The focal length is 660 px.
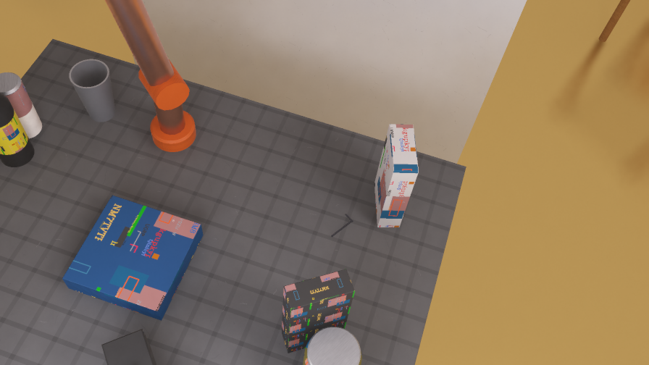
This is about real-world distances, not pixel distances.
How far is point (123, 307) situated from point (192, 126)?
357mm

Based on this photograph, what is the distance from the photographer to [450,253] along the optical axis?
6.265 ft

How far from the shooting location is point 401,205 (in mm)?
1118

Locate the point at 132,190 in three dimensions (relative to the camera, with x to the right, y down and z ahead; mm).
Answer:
(-346, 14, 1189)

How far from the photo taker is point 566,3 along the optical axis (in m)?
2.52

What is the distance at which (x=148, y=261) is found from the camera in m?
1.07

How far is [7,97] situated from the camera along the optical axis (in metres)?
1.13

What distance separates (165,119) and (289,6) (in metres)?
0.43

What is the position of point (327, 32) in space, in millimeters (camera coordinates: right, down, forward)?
(6, -335, 1471)

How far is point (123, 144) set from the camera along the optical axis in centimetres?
124.1

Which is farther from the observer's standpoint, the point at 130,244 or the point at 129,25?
the point at 130,244

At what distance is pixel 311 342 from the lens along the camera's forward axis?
3.103 ft

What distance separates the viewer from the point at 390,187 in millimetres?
1069

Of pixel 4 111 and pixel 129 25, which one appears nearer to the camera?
pixel 129 25

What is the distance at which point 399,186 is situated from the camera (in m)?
1.07

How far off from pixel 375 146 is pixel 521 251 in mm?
852

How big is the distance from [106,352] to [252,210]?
1.172 feet

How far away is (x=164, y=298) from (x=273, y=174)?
31.7cm

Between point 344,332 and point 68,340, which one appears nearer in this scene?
point 344,332

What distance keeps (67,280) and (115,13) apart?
427mm

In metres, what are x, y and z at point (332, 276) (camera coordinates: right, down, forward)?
(0.011, 0.131, 0.920)
